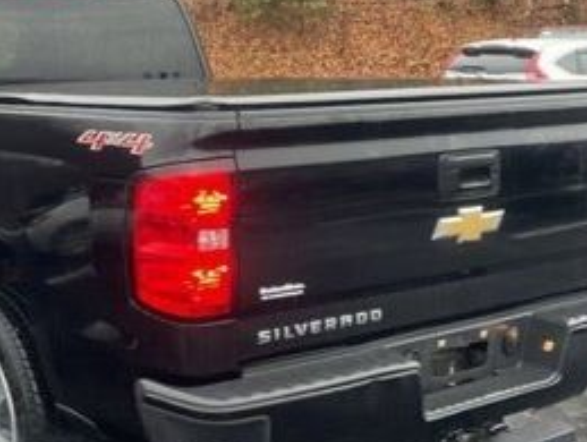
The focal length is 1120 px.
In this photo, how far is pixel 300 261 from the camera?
3.08m

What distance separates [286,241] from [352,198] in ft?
0.85

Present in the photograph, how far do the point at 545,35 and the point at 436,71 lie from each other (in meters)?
8.25

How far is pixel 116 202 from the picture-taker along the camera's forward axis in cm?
299

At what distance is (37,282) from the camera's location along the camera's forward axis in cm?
329

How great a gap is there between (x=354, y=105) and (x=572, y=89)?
1.10 m

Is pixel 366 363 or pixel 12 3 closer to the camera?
pixel 366 363

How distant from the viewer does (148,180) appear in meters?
2.92

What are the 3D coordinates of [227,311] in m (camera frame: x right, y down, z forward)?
(-0.17, 0.24, 2.96)

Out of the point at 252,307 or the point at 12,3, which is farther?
the point at 12,3

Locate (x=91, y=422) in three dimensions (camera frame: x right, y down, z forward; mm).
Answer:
(-575, 576, 3217)

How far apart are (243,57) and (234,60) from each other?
0.19m

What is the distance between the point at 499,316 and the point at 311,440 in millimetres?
889

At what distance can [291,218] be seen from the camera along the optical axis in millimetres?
3055

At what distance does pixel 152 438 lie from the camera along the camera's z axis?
9.75 feet

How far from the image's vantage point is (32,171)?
325cm

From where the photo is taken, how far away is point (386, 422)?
3138 mm

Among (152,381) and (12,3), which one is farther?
(12,3)

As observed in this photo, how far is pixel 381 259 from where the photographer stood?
10.7 ft

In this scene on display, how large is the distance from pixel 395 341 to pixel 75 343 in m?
0.91

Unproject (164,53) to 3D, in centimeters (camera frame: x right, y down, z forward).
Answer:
(-60, -78, 519)
